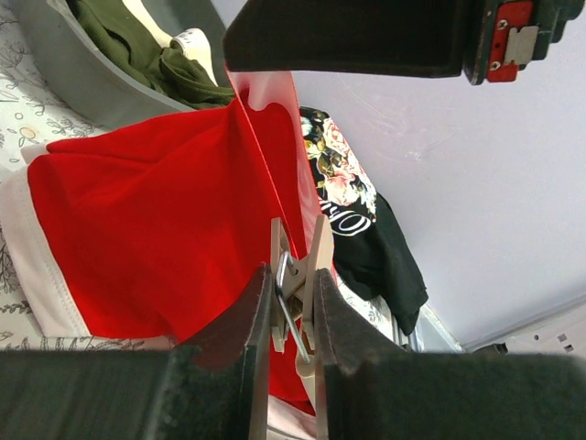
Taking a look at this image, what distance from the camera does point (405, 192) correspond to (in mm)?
687

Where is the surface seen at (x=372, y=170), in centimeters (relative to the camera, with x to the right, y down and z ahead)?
(13.7, -8.6, 67.7)

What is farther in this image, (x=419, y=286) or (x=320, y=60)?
(x=419, y=286)

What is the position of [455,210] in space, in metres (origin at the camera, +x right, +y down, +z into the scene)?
(0.287, -0.017, 0.688)

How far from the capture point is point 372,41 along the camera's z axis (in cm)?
12.7

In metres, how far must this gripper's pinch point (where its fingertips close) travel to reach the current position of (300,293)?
0.02

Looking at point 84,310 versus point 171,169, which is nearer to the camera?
point 171,169

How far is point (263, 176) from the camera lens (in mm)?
173

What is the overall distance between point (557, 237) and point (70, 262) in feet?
2.45

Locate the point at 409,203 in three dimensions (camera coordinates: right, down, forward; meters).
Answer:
(0.208, -0.028, 0.697)

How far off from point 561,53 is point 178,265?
61.7 cm

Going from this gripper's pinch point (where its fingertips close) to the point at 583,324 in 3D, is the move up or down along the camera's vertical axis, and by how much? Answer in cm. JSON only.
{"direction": "down", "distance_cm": 7.5}

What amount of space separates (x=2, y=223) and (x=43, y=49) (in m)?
0.15

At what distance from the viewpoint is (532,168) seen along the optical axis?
0.63 metres

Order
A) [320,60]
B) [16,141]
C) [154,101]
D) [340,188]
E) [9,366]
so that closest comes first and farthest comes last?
[9,366] < [320,60] < [16,141] < [154,101] < [340,188]

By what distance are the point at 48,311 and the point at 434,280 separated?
69.1 cm

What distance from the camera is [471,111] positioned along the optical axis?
1.986 feet

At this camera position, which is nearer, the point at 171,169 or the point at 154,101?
the point at 171,169

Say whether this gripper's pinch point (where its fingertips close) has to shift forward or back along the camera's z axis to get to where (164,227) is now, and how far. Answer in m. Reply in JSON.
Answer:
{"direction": "forward", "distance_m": 0.045}

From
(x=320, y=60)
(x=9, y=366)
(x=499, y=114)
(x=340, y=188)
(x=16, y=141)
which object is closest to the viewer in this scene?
(x=9, y=366)

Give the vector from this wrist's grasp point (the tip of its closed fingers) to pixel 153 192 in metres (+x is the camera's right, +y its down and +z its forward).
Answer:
(-0.067, -0.034, 0.041)

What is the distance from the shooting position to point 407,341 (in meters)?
0.60

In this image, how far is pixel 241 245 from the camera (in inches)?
7.61

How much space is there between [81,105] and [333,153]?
0.35m

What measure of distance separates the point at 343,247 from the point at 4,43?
0.40 metres

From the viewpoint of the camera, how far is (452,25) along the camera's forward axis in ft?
0.37

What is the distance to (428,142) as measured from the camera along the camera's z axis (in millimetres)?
640
